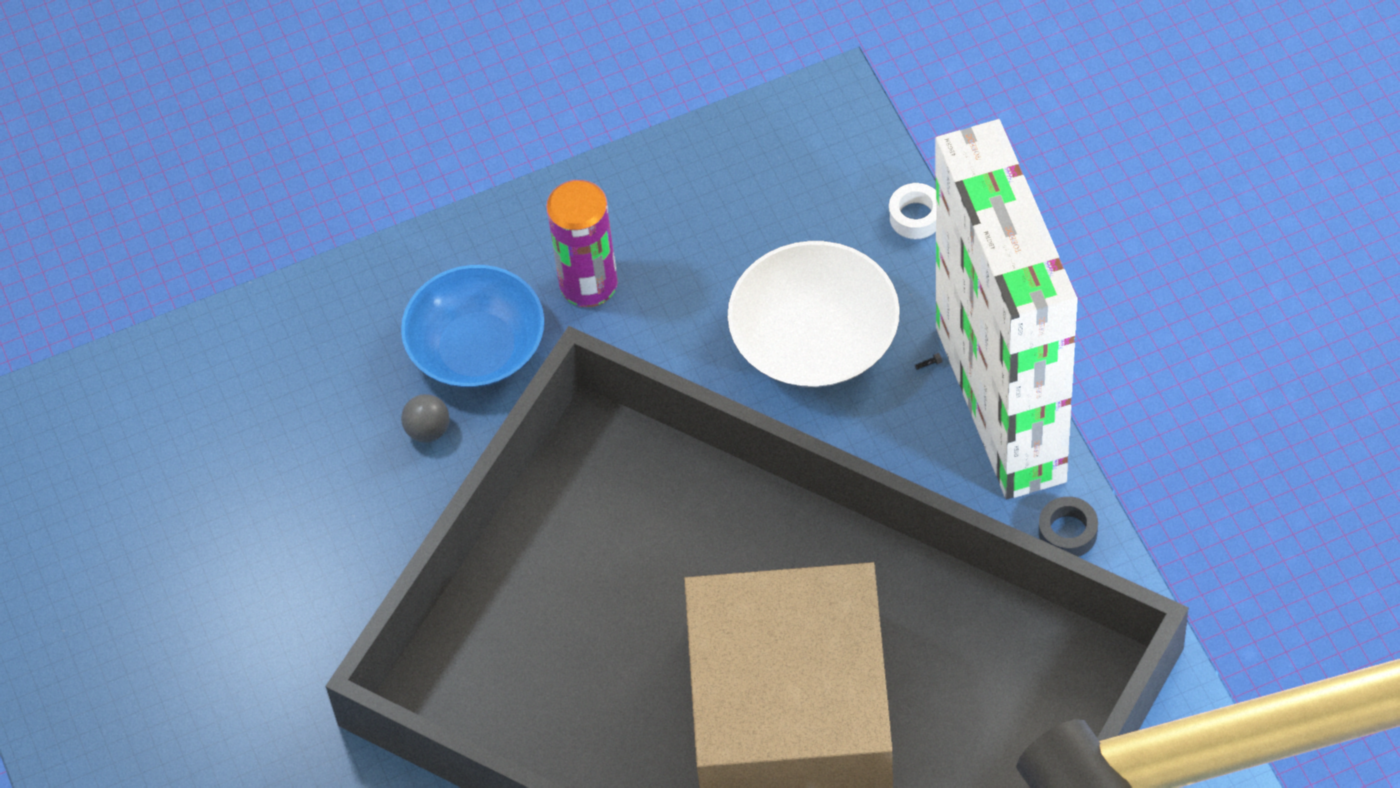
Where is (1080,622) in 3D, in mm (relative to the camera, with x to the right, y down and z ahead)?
(324, 195, 3170)

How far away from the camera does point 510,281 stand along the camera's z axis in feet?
10.99

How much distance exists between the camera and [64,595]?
3243mm

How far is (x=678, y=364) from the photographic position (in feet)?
10.93

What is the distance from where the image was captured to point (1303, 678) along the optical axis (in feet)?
13.45

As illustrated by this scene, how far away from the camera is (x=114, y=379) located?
3355mm

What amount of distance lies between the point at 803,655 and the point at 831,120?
2.008 ft

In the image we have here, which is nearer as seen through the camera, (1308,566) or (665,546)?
(665,546)

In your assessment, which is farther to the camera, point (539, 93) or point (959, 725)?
point (539, 93)

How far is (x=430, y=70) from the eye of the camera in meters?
4.60

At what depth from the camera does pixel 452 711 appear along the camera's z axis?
10.366 ft

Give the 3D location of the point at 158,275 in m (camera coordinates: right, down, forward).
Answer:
(-0.649, -0.142, 4.461)

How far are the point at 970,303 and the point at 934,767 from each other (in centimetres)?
39.1

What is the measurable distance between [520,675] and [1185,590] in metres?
1.21

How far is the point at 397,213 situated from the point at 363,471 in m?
1.23

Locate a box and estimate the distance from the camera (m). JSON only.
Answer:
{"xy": [789, 679], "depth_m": 3.058}

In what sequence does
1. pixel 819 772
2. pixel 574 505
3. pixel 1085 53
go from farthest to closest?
pixel 1085 53 > pixel 574 505 > pixel 819 772

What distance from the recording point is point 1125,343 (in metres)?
4.34
